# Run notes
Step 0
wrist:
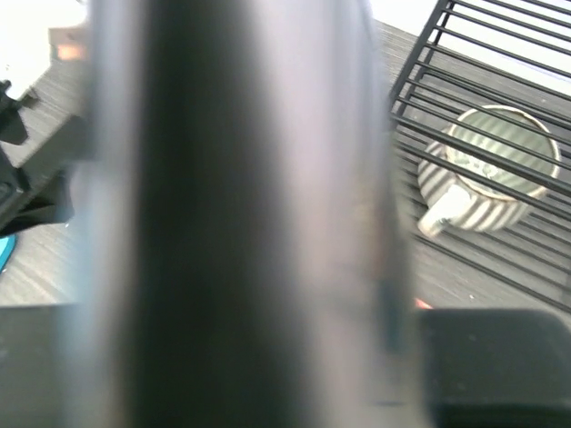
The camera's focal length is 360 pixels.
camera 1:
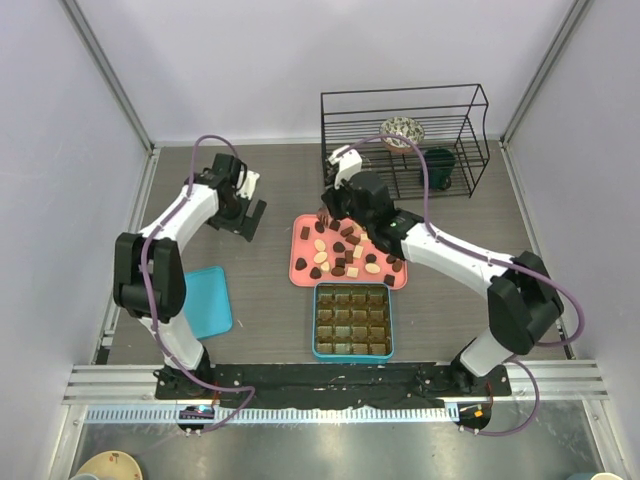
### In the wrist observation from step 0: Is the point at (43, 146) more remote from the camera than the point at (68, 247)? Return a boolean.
false

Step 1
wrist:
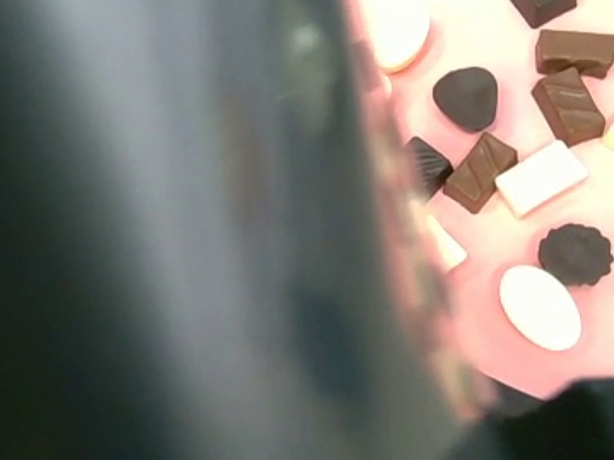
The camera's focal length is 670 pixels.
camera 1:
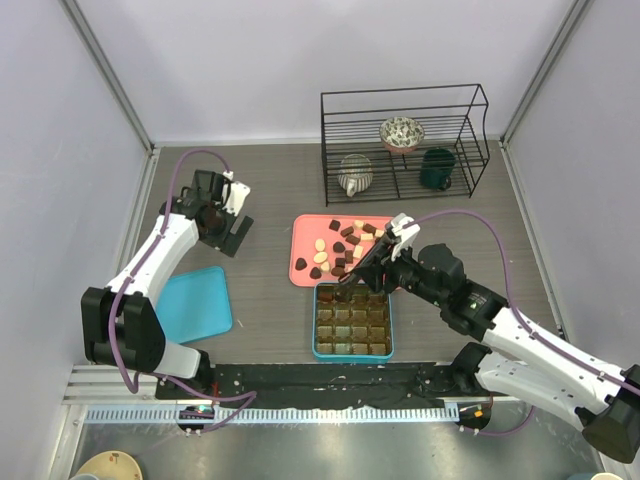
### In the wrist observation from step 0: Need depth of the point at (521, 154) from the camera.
29.4 centimetres

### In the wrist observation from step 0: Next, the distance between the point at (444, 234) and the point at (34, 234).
41.8 centimetres

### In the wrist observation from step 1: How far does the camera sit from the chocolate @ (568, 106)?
32.7 centimetres

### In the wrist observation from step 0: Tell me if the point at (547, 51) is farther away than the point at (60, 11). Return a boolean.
true

